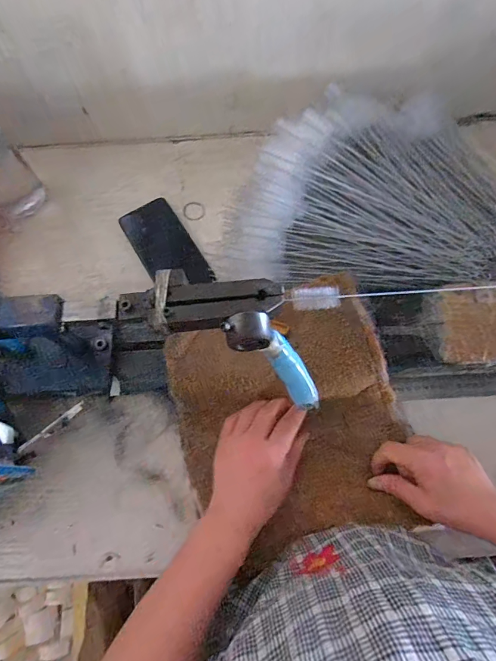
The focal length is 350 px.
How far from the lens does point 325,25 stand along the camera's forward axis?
0.445m

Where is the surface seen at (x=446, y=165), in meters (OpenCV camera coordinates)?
(0.280, -0.233, 0.501)

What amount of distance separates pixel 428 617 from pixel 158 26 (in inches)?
25.07

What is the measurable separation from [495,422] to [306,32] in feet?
1.763

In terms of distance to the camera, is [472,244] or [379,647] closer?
[379,647]

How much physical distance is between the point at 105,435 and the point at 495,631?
1.275 feet

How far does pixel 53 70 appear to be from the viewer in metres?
0.479

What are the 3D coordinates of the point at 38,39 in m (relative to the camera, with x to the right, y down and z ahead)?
(-0.268, -0.373, 0.447)

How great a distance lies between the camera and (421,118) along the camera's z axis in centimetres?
50.4

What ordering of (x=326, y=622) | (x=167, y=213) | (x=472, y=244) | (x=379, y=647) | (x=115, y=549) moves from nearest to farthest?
(x=379, y=647)
(x=326, y=622)
(x=115, y=549)
(x=472, y=244)
(x=167, y=213)

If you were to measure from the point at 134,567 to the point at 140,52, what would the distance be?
0.631 meters

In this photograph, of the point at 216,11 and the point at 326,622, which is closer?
the point at 326,622

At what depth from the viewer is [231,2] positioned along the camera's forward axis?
0.413m

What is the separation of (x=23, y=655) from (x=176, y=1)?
0.978m

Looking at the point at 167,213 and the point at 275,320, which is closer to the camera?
the point at 275,320

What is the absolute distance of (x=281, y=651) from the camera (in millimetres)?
230

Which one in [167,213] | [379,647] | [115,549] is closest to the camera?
[379,647]

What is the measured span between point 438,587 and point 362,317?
249 millimetres

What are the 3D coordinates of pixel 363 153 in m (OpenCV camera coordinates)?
(0.153, -0.235, 0.470)

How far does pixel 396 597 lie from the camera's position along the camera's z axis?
234 millimetres

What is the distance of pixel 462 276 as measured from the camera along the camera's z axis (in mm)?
439

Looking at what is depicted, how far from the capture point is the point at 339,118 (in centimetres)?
47.2

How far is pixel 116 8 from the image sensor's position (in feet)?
1.397
